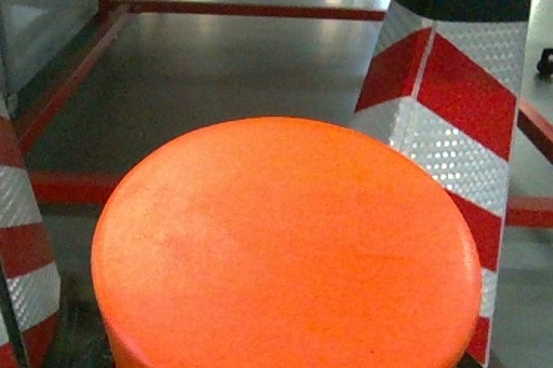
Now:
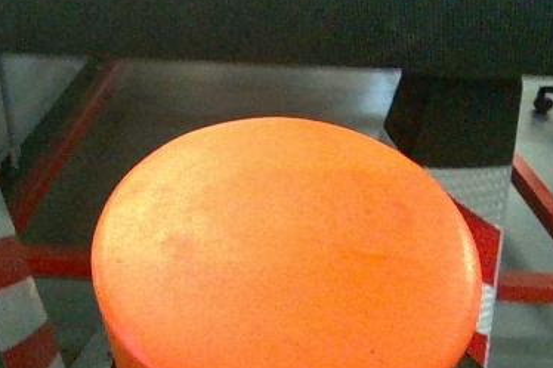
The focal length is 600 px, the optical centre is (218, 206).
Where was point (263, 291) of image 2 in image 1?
moved
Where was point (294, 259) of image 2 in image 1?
moved
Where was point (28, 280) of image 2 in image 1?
[24, 171]
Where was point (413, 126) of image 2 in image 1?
out of view
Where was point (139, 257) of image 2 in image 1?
moved
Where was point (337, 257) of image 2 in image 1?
moved
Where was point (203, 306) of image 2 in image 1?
moved
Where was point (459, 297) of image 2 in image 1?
on the gripper
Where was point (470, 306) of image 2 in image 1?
on the gripper
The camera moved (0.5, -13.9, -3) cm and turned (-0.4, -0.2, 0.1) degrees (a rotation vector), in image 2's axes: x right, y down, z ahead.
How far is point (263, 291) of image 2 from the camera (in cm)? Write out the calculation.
Same point in image 1: it moved, so can't triangulate
Estimated depth ≈ 6.4 cm
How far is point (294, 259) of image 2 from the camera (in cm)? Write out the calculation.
Same point in image 1: it moved, so can't triangulate
Estimated depth ≈ 6.7 cm
